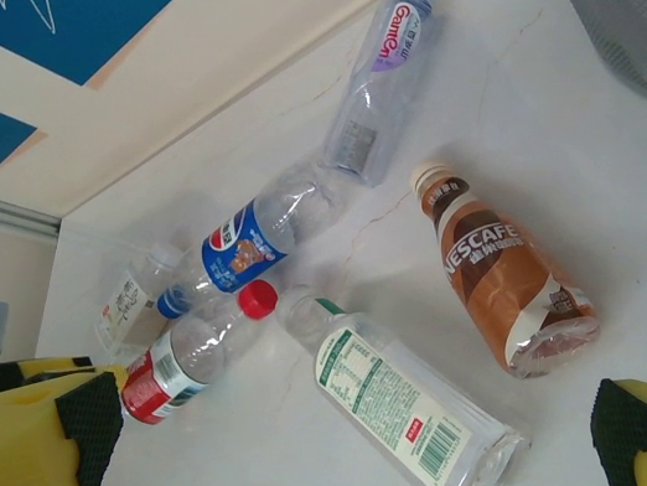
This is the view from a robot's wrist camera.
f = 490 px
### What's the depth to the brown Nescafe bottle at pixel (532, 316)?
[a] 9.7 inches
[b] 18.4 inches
a

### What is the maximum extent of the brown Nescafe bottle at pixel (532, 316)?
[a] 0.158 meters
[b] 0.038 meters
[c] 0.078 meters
a

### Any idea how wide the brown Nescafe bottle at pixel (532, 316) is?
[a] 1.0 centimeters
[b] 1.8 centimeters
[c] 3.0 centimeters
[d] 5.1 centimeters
d

